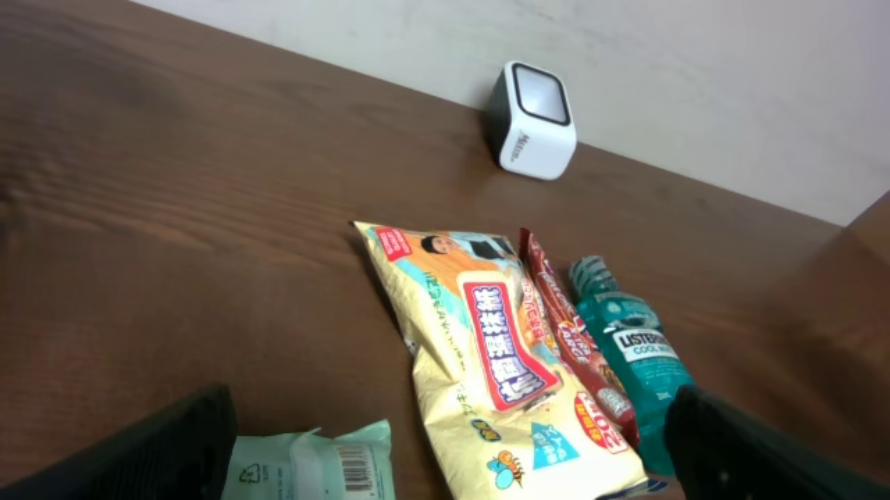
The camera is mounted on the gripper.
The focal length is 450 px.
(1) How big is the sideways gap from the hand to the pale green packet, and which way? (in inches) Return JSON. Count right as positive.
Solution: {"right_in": -2.5}
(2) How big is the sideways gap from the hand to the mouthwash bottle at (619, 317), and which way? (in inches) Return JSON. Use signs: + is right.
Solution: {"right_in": 5.1}
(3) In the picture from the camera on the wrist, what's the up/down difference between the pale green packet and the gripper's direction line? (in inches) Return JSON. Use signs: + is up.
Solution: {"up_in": -3.8}
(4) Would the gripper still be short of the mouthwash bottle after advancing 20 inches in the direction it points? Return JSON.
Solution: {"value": false}
